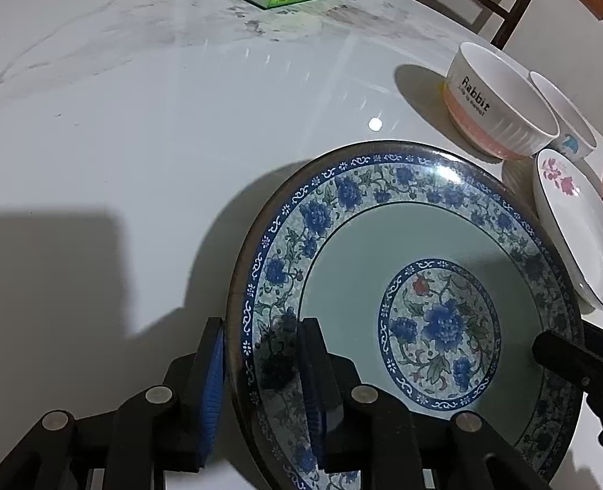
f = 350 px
Is the white round table at (97, 126) less than 10 centimetres away from where the picture was taken? Answer "absent" if you can't see it.
Nope.
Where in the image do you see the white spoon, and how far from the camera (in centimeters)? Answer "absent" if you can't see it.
absent
is there a blue-and-green floral plate here
Yep.
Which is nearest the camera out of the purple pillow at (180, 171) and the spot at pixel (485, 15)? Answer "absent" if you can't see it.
absent
Give the pixel coordinates of a ribbed white-and-pink bowl. Answer "absent" if you can't see it.
(500, 109)
